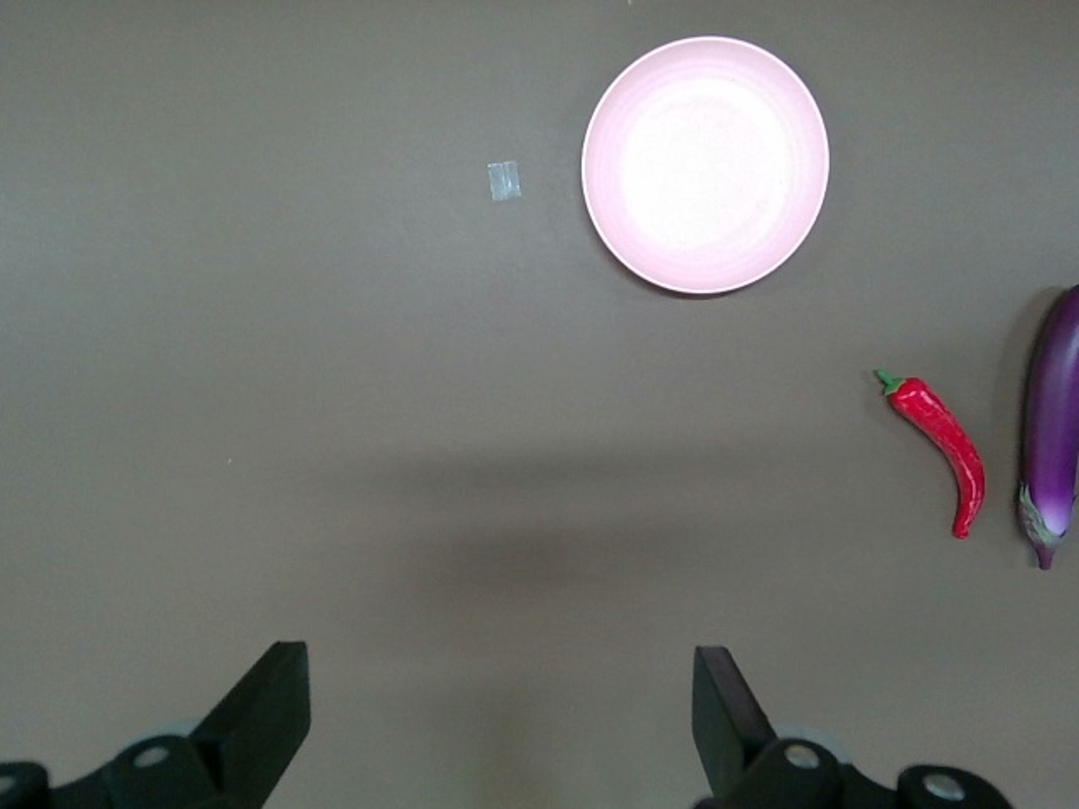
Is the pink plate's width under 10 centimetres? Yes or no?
No
